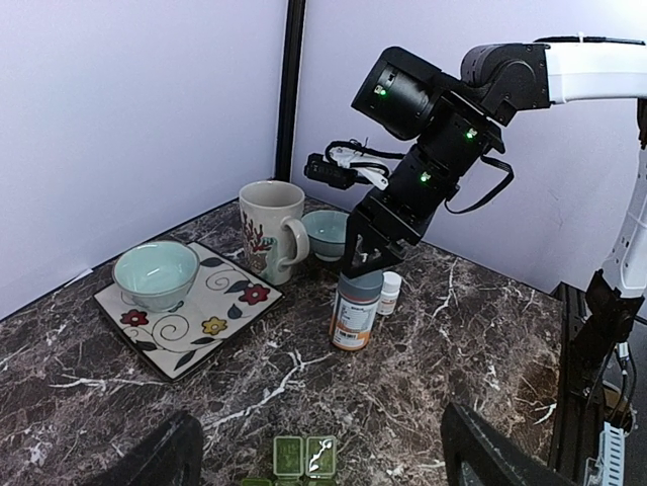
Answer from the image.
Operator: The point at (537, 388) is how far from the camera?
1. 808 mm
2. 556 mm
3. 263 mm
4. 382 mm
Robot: 4
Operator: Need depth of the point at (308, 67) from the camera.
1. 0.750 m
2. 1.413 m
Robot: 1
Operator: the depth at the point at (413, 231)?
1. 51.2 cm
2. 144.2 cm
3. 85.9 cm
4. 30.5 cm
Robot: 4
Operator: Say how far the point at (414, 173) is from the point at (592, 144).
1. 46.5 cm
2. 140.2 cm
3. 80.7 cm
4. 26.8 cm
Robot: 1
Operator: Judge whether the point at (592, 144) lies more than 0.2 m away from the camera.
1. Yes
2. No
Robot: 1
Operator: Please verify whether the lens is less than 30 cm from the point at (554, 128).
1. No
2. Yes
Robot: 1
